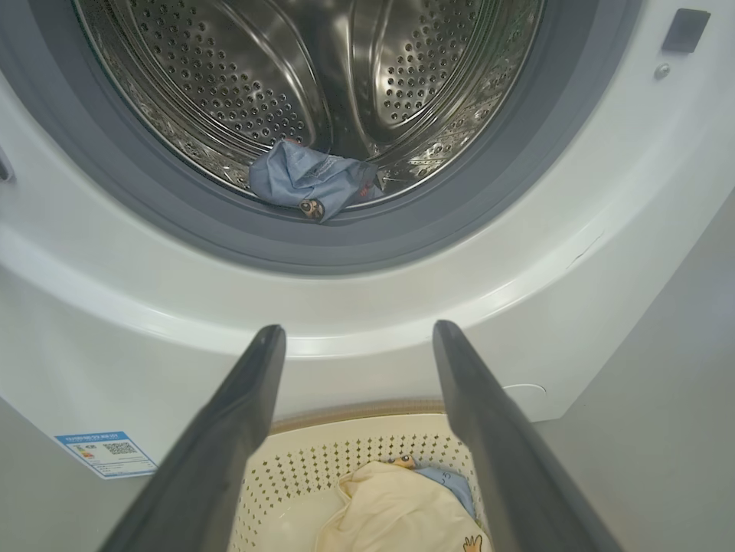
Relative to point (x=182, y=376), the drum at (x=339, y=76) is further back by 0.158 meters.
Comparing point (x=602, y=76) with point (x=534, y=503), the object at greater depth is point (x=602, y=76).
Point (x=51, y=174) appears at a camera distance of 0.199 meters.
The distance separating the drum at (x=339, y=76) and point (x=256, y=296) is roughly 0.326 meters.
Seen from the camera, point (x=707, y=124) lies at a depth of 0.226 meters.
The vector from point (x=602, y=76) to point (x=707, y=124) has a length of 0.080 meters.
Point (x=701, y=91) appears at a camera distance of 0.219 meters.
